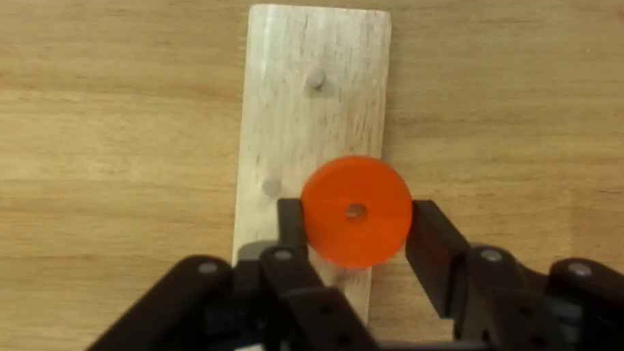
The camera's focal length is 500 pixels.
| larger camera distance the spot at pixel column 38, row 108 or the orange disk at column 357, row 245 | The spot at pixel column 38, row 108. |
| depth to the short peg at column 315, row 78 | 18.8cm. |
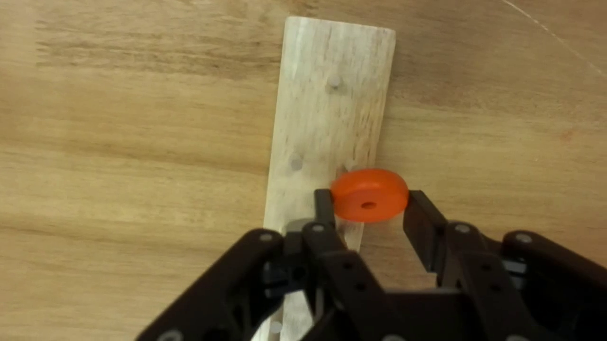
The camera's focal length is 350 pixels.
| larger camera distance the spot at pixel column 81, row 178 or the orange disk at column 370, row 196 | The spot at pixel column 81, row 178. |
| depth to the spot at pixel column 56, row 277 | 19.8cm. |
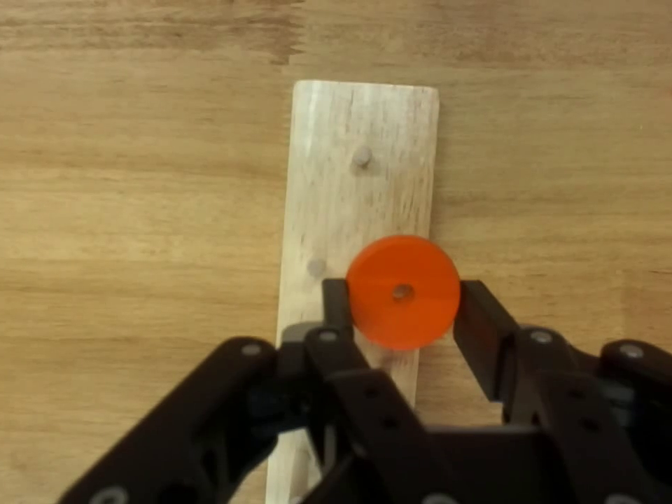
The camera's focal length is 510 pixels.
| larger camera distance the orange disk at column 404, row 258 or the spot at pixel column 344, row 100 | The spot at pixel column 344, row 100. |
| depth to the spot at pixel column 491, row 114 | 20.2cm. |
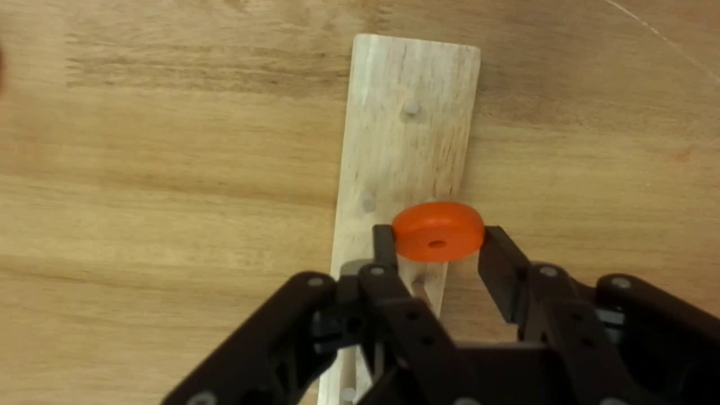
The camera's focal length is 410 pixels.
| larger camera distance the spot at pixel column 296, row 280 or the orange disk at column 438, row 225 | The orange disk at column 438, row 225. |
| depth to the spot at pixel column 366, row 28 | 17.8cm. |
